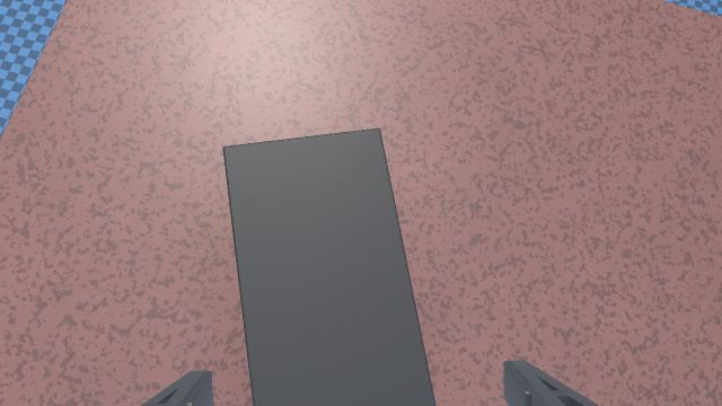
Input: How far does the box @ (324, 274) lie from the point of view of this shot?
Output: The box @ (324, 274) sits 21.7 centimeters from the camera.
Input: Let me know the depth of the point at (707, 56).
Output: Relative to the camera, the point at (707, 56) sits at a depth of 35.6 centimeters.
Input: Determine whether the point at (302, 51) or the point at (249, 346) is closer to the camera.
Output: Comparing the point at (302, 51) with the point at (249, 346), the nearer to the camera is the point at (249, 346).
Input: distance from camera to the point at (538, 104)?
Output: Measured from the camera, the point at (538, 104) is 33.2 centimeters away.
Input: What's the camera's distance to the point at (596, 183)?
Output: Measured from the camera, the point at (596, 183) is 32.1 centimeters away.
